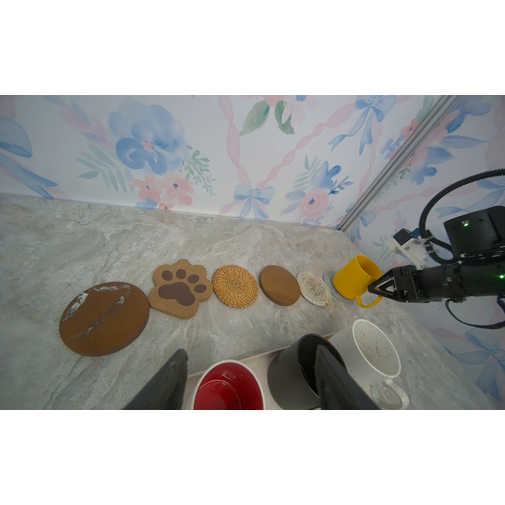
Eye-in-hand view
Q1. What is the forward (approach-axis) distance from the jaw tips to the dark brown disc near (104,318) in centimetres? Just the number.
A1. 14

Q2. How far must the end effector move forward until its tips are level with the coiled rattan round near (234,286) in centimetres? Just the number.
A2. 26

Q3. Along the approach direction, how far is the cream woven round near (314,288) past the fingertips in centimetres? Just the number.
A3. 33

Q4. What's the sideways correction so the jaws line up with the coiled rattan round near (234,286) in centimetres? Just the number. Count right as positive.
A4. -3

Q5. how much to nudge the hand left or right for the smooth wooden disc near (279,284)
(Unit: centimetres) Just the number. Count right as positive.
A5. 8

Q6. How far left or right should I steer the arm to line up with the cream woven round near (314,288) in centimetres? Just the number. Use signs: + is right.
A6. 19

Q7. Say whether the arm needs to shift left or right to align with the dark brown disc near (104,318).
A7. left

